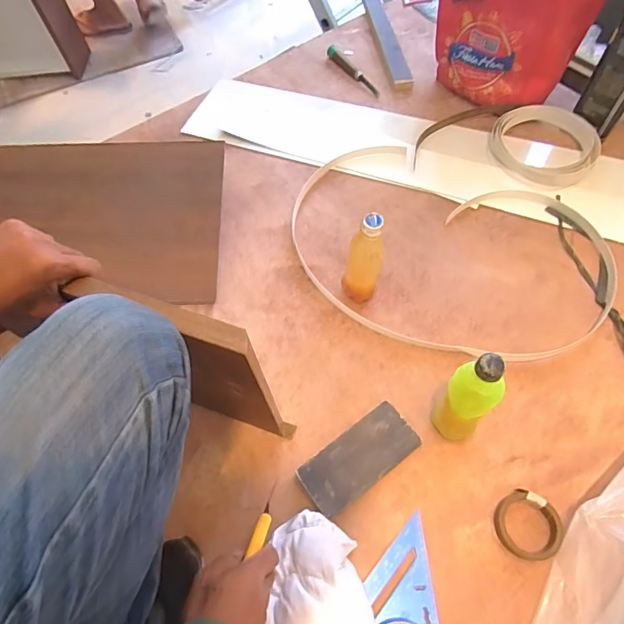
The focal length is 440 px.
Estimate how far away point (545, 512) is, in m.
0.575
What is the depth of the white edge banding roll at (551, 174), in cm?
90.7
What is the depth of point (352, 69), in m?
1.059
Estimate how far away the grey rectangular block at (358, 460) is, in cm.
64.1
